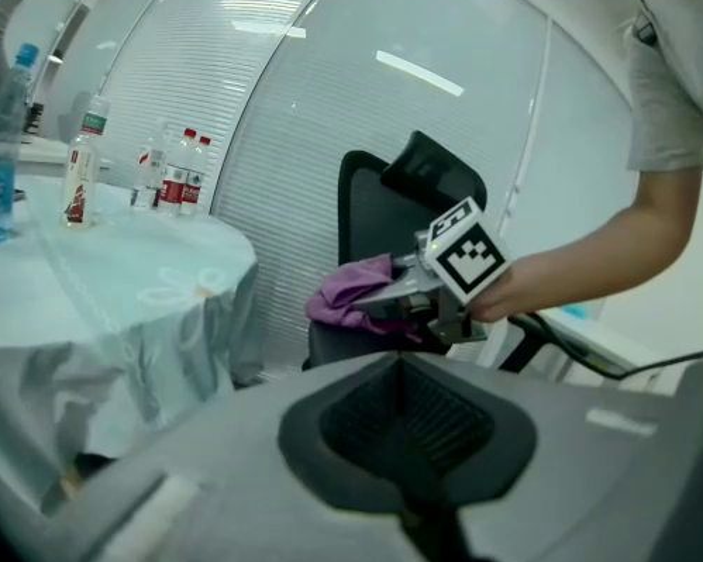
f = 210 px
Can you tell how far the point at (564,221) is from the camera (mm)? Measured from the camera, the point at (564,221) is 720 millimetres away.
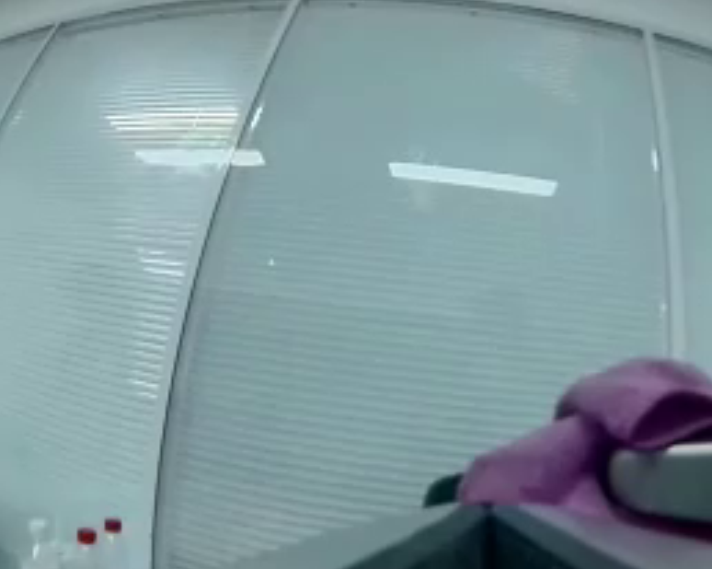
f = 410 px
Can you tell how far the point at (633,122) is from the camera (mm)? Measured from the camera, the point at (633,122) is 929 millimetres away.
